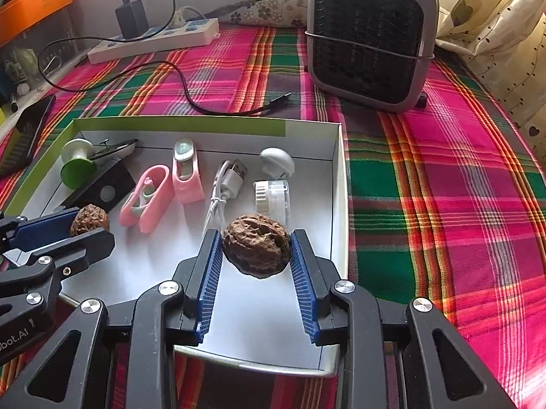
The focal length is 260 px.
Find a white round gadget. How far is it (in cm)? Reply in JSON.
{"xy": [277, 163], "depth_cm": 16.5}
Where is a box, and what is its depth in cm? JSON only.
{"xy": [255, 329], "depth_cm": 12.0}
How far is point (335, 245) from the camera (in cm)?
13.9
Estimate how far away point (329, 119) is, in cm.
22.5
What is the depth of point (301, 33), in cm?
38.8
